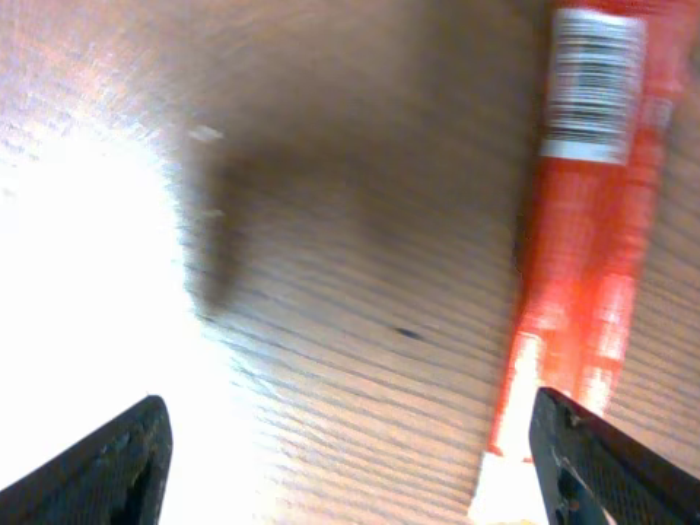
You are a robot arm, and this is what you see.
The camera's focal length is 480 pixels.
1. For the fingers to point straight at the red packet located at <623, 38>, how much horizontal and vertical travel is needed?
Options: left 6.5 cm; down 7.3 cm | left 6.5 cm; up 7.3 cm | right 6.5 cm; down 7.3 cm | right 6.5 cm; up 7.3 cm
right 6.5 cm; up 7.3 cm
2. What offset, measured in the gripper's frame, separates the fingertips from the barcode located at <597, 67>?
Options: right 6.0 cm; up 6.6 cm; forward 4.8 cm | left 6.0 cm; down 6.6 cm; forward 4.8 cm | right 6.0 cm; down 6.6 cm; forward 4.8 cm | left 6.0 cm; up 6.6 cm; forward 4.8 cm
right 6.0 cm; up 6.6 cm; forward 4.8 cm
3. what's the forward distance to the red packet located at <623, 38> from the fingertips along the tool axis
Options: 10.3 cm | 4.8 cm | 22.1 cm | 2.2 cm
4.8 cm
